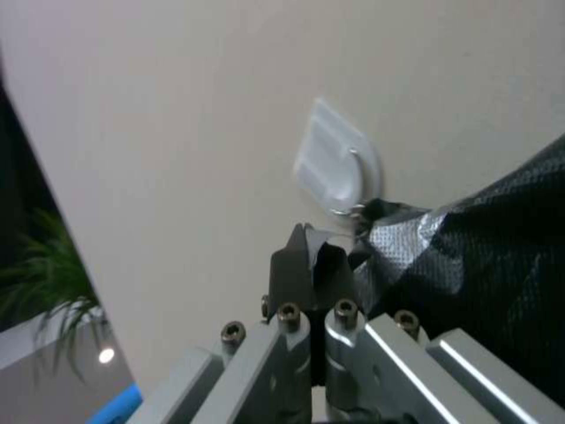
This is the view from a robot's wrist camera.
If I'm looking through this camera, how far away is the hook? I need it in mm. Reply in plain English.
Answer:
Roughly 149 mm.
